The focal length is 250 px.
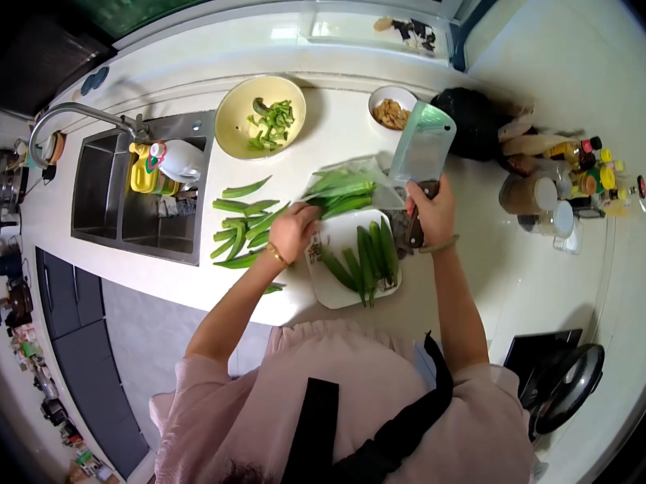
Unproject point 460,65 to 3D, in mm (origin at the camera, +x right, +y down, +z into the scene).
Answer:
(260, -343, 333)

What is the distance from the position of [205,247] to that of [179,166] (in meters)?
0.228

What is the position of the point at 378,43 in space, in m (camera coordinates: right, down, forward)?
(0.104, -0.393, 0.364)

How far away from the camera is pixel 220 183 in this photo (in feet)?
1.830

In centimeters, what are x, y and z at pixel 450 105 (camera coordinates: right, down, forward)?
(25.9, -28.2, 40.5)

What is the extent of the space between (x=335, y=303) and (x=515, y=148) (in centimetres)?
55.4

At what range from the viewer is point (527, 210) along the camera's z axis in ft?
1.438

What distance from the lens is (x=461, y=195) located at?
0.512 metres

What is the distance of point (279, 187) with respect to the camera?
1.811 feet

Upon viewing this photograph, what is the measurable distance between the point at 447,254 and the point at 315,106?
44.3 cm

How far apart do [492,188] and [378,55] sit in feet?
1.381

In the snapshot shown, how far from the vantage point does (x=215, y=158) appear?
1.824ft

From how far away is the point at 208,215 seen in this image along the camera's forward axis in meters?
0.575

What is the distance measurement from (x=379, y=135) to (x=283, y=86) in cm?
26.5

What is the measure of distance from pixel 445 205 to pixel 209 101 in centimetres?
62.4

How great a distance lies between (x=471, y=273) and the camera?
52.6 centimetres

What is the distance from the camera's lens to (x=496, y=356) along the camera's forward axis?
54.8cm

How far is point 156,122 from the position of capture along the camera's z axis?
1.898ft
